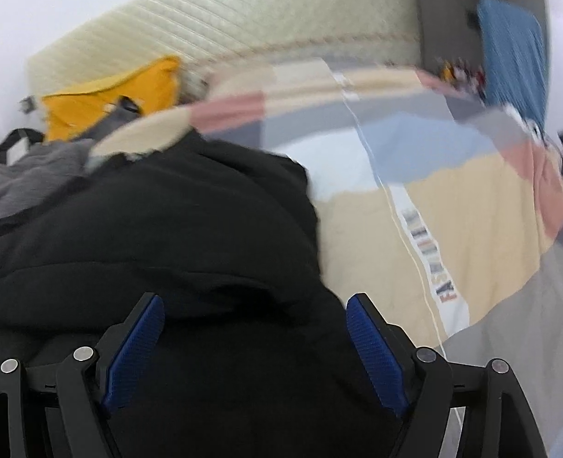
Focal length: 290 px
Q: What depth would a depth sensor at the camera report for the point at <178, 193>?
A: 20.9cm.
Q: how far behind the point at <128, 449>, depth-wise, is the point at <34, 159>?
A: 49.1cm.
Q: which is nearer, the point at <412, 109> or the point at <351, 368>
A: The point at <351, 368>.
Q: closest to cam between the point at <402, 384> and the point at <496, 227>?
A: The point at <402, 384>.
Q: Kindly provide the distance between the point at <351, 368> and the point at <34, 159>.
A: 94.5cm.
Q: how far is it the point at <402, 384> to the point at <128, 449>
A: 14.6cm.
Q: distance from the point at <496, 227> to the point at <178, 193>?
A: 34.6cm.
